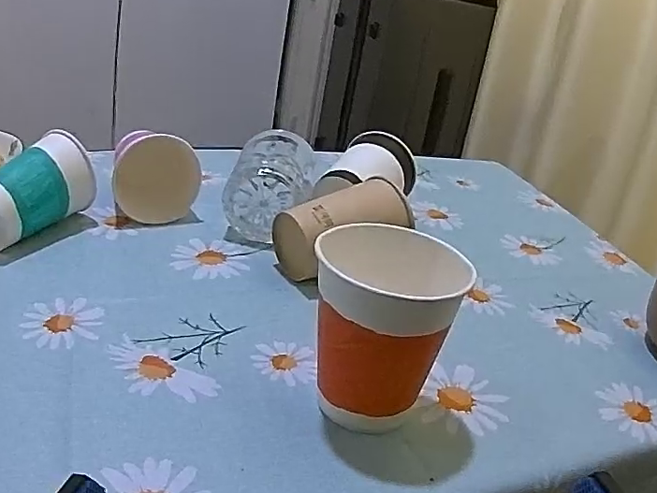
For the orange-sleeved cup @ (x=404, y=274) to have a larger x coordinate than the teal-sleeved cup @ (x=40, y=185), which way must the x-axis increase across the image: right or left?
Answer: right
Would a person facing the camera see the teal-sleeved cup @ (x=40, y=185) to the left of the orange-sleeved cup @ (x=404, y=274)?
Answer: no
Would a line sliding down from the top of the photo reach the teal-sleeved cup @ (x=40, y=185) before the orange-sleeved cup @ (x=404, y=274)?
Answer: yes
